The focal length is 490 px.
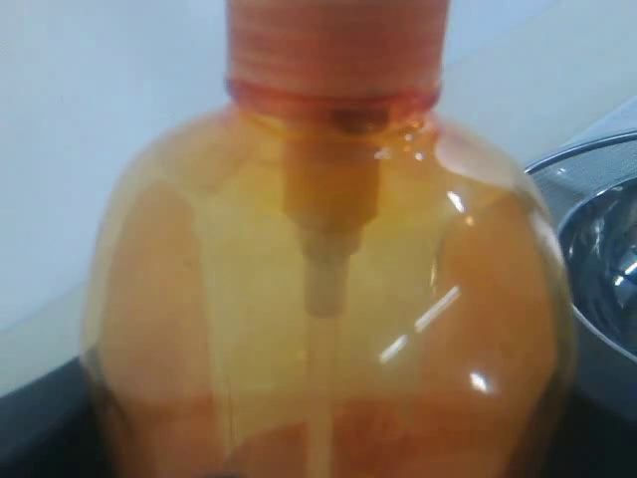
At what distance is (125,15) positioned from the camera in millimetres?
432

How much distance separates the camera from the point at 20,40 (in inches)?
15.82

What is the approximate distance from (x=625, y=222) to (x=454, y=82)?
378 millimetres

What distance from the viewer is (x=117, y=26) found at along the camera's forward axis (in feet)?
1.41

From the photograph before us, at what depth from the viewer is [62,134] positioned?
0.44m

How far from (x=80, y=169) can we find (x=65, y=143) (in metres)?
0.03

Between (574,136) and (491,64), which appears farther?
(491,64)

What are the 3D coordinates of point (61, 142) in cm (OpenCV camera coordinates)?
(-22.7, -6.6, 44.0)

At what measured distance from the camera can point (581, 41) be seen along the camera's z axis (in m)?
0.57

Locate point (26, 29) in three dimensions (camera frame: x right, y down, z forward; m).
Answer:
(-0.235, -0.152, 0.401)

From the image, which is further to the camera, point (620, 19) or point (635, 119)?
point (620, 19)

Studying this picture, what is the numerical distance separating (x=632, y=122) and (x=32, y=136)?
506 mm

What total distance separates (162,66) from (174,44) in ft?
0.08

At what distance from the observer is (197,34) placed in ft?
1.52

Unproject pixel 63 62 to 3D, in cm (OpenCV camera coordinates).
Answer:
(-21.5, -13.2, 42.1)

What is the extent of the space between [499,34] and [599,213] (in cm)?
47.0

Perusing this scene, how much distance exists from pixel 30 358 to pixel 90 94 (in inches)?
9.08

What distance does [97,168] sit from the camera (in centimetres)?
46.1

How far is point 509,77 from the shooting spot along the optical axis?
55.2 centimetres

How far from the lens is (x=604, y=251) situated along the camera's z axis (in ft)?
0.81

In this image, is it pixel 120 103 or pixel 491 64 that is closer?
pixel 120 103
